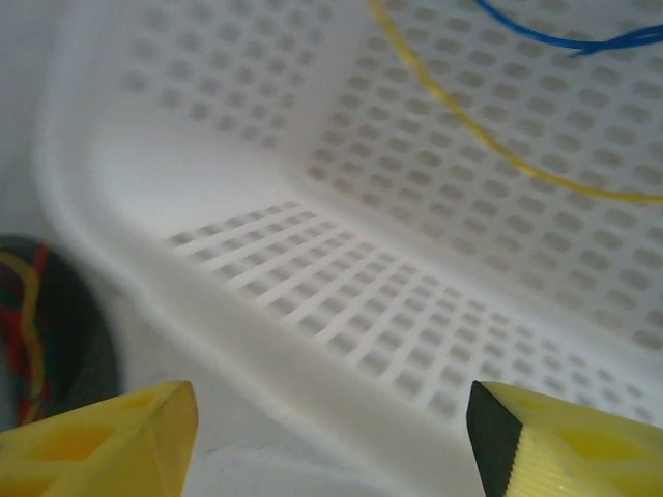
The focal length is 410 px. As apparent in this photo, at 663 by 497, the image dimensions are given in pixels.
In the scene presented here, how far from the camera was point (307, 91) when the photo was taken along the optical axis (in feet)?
0.646

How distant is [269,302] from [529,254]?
0.385 ft

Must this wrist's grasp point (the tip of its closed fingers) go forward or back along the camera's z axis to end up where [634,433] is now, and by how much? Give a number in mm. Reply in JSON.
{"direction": "back", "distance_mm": 26}

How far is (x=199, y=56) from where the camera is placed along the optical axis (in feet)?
0.484

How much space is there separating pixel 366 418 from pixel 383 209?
11.3 cm

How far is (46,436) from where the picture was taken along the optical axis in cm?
6.8

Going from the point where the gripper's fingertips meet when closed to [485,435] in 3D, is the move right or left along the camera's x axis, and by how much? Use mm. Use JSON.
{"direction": "right", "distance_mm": 32}

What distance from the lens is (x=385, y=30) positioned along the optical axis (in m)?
0.189

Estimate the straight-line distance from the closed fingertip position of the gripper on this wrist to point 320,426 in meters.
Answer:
0.010

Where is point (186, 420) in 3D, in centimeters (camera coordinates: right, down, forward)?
(-3.1, 3.8, 9.0)

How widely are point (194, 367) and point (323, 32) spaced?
19.6 cm

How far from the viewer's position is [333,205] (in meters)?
0.200

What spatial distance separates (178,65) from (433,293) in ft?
0.428

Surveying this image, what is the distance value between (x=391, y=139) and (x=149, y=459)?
161 mm

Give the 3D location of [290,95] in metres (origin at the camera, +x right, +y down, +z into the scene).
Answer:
(-0.017, -0.072, 0.190)

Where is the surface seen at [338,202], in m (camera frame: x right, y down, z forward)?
(0.006, -0.023, 0.201)

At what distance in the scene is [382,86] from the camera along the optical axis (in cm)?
19.1

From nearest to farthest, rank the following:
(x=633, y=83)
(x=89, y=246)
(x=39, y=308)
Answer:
(x=89, y=246) < (x=633, y=83) < (x=39, y=308)

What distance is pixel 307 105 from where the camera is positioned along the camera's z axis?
0.660 ft

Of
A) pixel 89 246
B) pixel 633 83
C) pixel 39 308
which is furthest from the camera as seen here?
pixel 39 308

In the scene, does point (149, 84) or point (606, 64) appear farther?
point (606, 64)

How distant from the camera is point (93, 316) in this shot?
261 millimetres

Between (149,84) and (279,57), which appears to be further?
(279,57)

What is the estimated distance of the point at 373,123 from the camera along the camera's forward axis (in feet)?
0.635

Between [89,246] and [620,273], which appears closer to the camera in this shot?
[89,246]

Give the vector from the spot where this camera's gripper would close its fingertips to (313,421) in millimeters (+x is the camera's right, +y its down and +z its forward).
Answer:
(-5, 7, 7)

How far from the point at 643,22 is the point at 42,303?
13.80 inches
